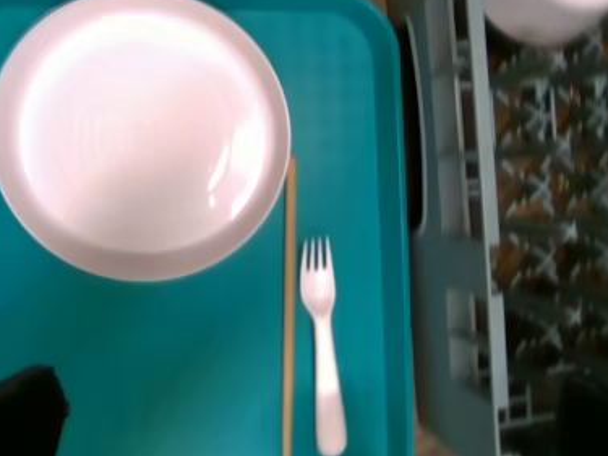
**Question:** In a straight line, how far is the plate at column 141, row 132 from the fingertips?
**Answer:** 292mm from the fingertips.

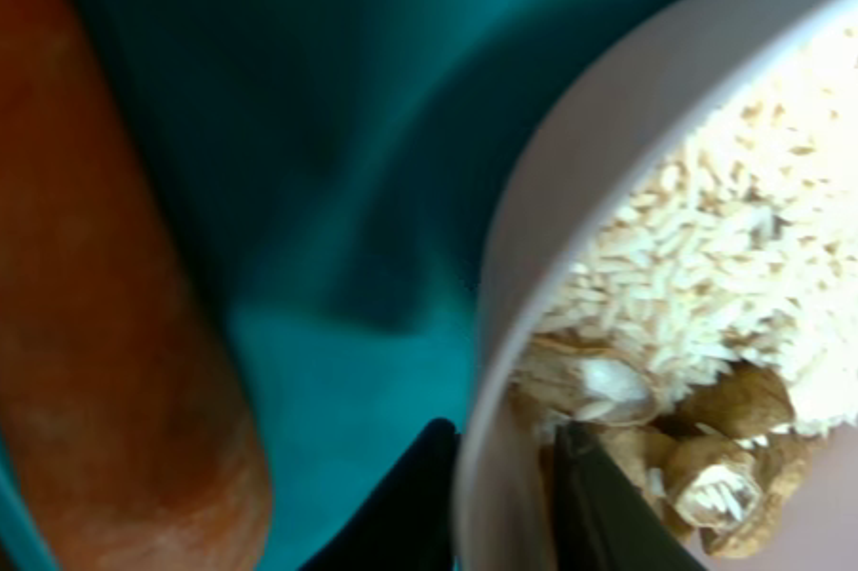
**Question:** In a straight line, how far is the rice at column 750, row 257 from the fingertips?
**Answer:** 50mm from the fingertips.

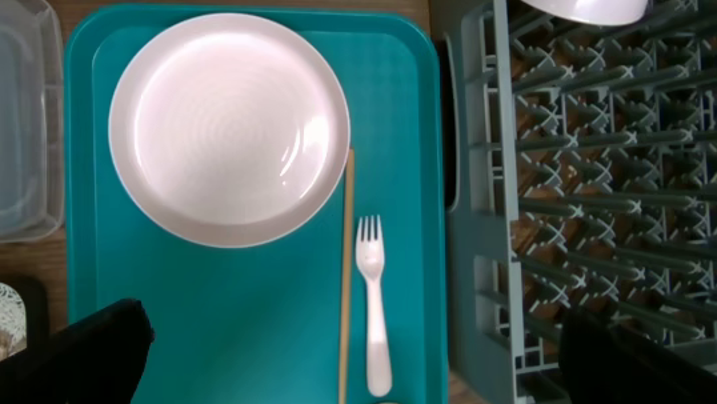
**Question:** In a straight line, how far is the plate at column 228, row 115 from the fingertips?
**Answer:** 295mm from the fingertips.

